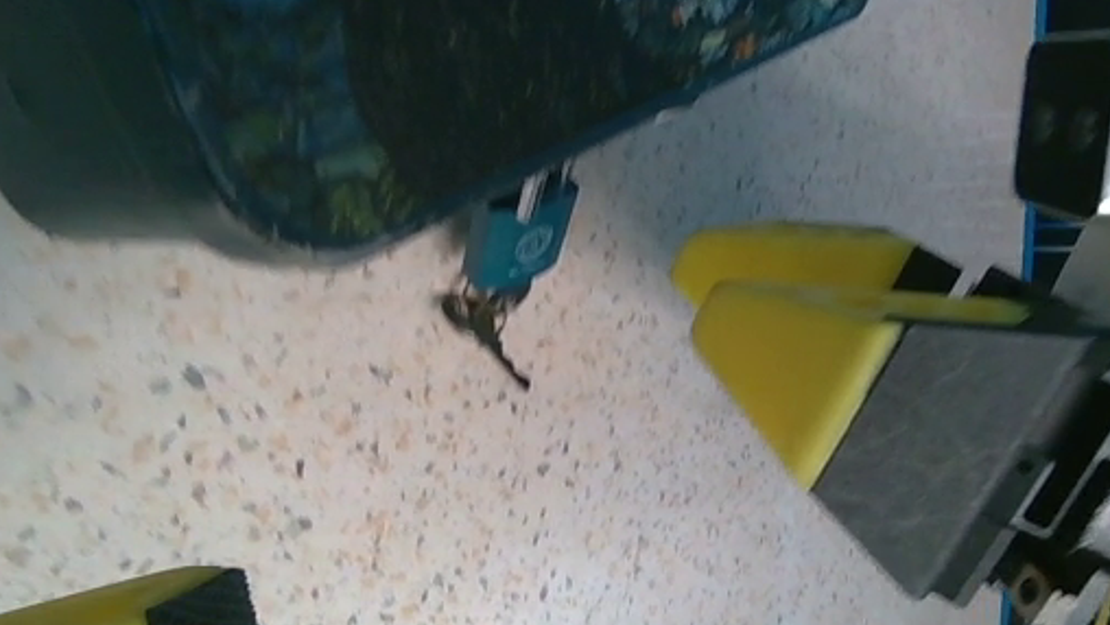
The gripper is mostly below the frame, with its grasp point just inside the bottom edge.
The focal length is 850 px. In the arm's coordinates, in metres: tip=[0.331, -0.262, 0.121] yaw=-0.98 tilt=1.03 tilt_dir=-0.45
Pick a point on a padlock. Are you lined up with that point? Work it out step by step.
Padlock: pixel (521, 243)
Going straight down, the gripper lands at: (191, 478)
Gap right in the image ≈ 0.060 m
Gap up in the image ≈ 0.045 m
Image right, in the arm's axes = (cos(yaw), sin(yaw)) = (cos(-0.98), sin(-0.98)) = (0.557, -0.830)
Image up, in the arm's axes = (-sin(yaw), cos(yaw)) = (0.830, 0.557)
Move = gap right * image right + gap up * image up = 0.060 * (0.557, -0.830) + 0.045 * (0.830, 0.557) = (0.071, -0.025) m
Goal = tip + move = (0.331, -0.262) + (0.071, -0.025) = (0.402, -0.287) m
Distance to move = sqrt(0.071^2 + (-0.025)^2) = 0.075 m
Lined up (within 0.02 m)? 0.075 >= 0.02, so no
